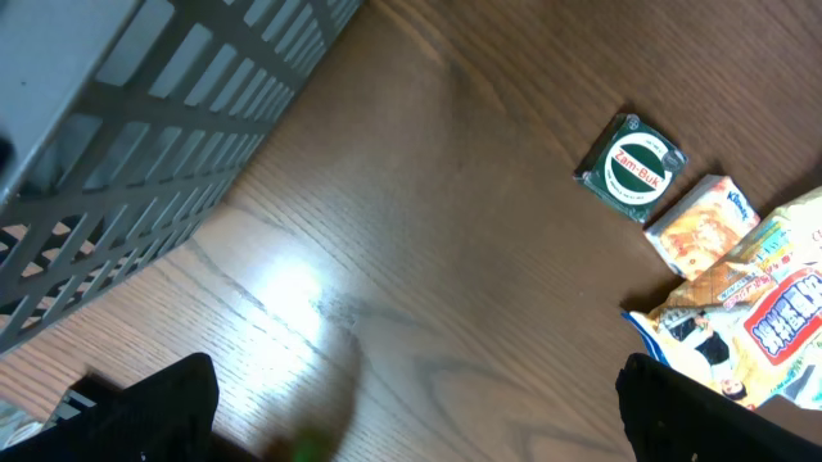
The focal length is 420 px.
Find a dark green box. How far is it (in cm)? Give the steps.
Pixel: (632, 166)
Opposite edges: (606, 202), (656, 131)
Apparent size = sqrt((656 - 606)^2 + (202 - 131)^2) = 87 px
Actual size: about 6.7 cm
Depth = focal length * actual size / apparent size = 420 * 6.7 / 87 = 32.3 cm
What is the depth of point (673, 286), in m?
0.368
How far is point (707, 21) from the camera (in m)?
0.337
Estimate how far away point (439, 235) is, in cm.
35.3
